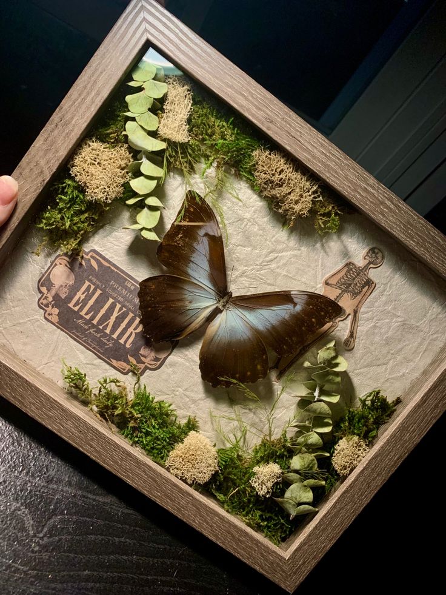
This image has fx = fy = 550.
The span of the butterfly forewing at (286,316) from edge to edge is 4cm.
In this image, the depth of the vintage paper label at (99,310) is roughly 34cm.
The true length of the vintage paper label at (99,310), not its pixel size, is 9cm.
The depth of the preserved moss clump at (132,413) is 33cm.
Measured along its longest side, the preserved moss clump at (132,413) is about 8cm.
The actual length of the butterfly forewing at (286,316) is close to 6cm.
